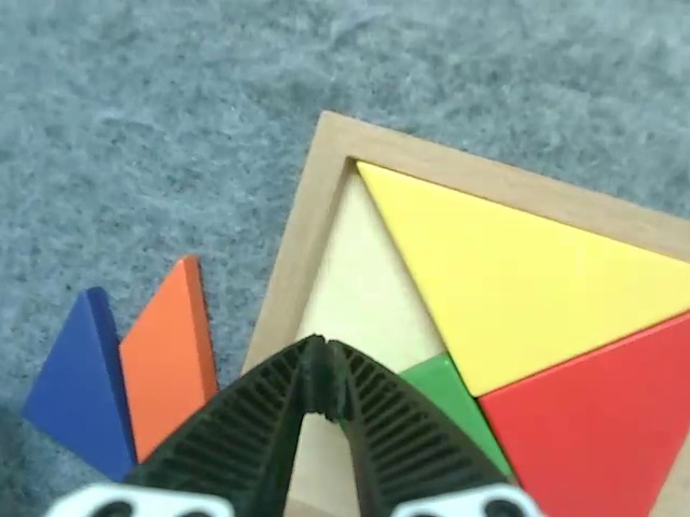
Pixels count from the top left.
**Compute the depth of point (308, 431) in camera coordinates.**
0.141 metres

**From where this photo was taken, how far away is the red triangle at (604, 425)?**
0.118 metres

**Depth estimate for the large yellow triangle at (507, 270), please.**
0.120 metres

